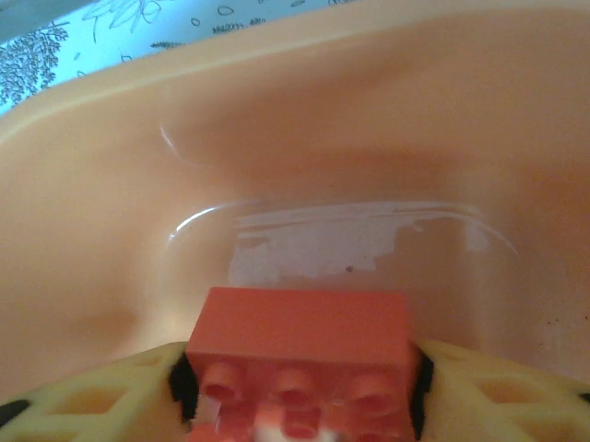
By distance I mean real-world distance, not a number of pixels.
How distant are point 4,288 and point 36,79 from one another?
12.9 centimetres

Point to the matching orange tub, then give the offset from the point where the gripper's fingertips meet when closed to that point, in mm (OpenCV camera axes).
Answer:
(92, 230), offset (-57, -33, 5)

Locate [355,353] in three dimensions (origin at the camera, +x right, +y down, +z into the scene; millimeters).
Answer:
(12, 28, 75)

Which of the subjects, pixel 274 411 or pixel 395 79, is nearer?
pixel 395 79

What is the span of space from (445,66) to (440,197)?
0.145 ft

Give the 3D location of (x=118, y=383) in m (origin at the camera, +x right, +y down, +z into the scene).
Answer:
(-0.035, 0.032, 0.069)

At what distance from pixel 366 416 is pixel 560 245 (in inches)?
2.48

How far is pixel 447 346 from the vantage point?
0.274 feet

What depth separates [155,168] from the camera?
0.091 m

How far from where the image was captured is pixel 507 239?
0.094 m

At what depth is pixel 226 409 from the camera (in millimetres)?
87

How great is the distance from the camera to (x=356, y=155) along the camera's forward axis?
94 millimetres

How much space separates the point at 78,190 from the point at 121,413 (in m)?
0.055

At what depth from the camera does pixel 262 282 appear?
0.383ft

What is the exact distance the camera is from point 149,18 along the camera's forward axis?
0.148m

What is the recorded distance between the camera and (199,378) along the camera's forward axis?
8.3cm

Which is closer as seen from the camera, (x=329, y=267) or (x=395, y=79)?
(x=395, y=79)

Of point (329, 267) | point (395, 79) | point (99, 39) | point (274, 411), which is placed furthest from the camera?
point (99, 39)
